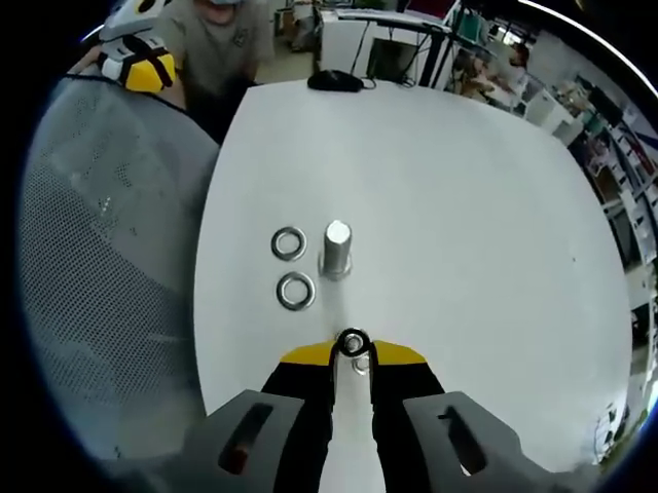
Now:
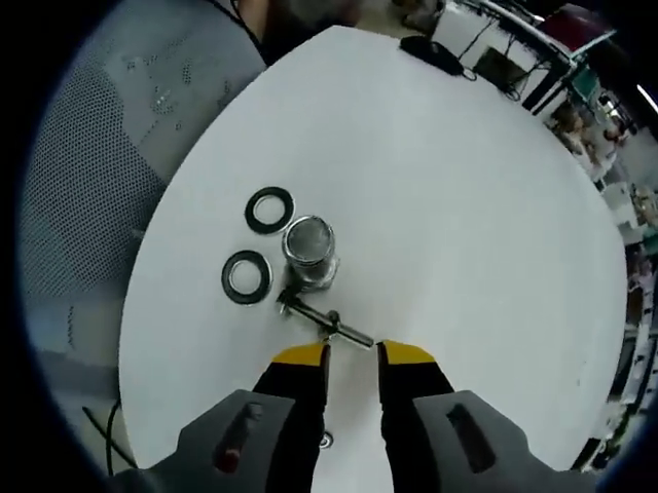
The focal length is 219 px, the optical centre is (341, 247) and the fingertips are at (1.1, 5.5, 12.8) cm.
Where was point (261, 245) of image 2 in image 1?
[296, 268]
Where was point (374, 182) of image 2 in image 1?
[344, 195]
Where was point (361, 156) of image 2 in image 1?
[327, 182]
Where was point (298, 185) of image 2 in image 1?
[297, 216]
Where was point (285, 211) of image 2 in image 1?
[299, 239]
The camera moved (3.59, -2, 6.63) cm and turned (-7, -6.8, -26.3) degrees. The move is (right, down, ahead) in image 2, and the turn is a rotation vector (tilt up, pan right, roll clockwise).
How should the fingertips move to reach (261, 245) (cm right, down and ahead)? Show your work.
In image 1: (296, 268)
Lens distortion: small
Corrected for the turn = (296, 268) rotated by (7, 6.8, 26.3) degrees = (323, 226)
Shift in x = 323 − 261 = 62 px
Pixels from centre = 323 − 341 = -18 px
Depth = (focal length × move right − pixels from centre × move ahead) / shift = (219 × 3.59 − (-18) × 6.63) / 62 = (786.21 − (-119.34)) / 62 = 905.55 / 62 = 14.6 cm
Right of the camera ≈ -5.6 cm
Down from the camera ≈ -0.1 cm
Offset = (right, down, depth) − fingertips = (-5.6, -0.1, 14.6) − (1.1, 5.5, 12.8) = (-6.7, -5.6, 1.8) cm
Between the fingers? no
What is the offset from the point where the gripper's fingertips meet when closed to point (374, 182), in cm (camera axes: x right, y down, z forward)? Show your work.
In image 1: (344, 195)
Lens distortion: small
Corrected for the turn = (344, 195) rotated by (7, 6.8, 26.3) degrees = (400, 179)
Shift in x = 400 − 374 = 26 px
Pixels from centre = 400 − 341 = 59 px
Depth = (focal length × move right − pixels from centre × move ahead) / shift = (219 × 3.59 − 59 × 6.63) / 26 = (786.21 − 391.17) / 26 = 395.04 / 26 = 15.2 cm
Right of the camera ≈ 2.4 cm
Down from the camera ≈ -4.8 cm
Offset = (right, down, depth) − fingertips = (2.4, -4.8, 15.2) − (1.1, 5.5, 12.8) = (1.3, -10.3, 2.4) cm
Between the fingers? no
